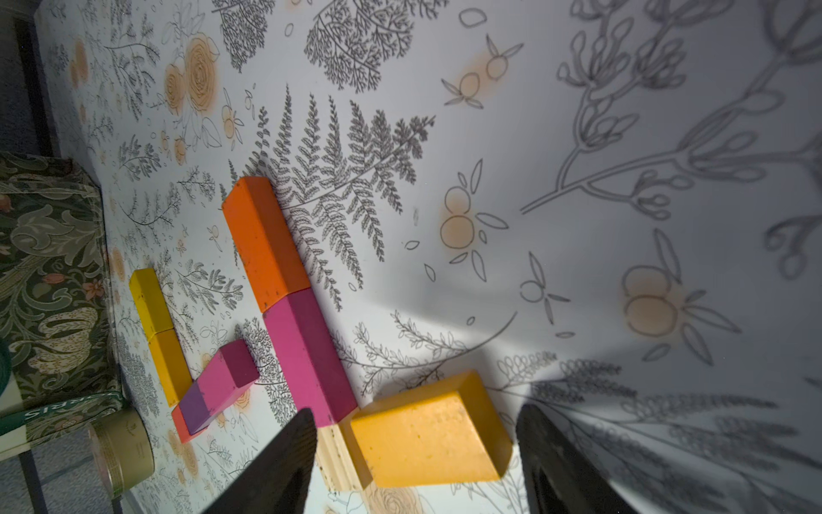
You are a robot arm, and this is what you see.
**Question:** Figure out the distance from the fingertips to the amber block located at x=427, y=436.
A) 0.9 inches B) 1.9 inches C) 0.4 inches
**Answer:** C

